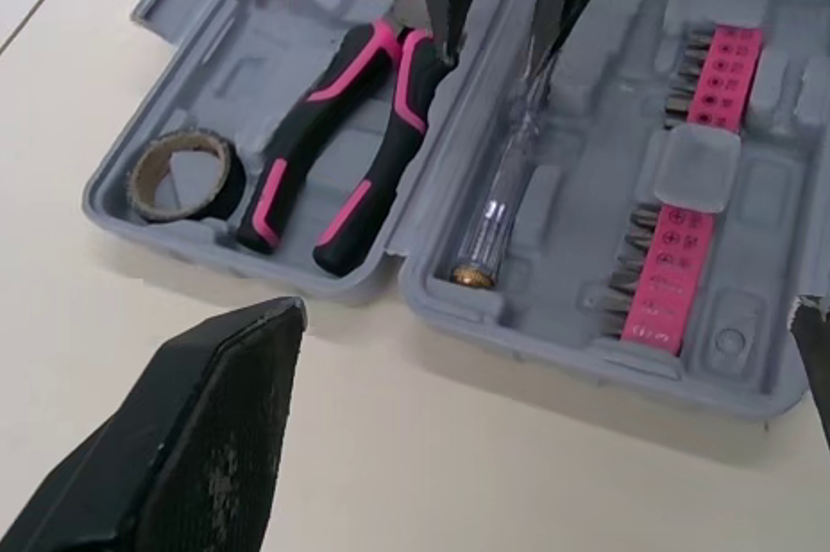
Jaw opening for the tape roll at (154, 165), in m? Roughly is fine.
0.04 meters, roughly.
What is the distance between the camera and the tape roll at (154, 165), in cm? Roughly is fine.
Close to 26 centimeters.
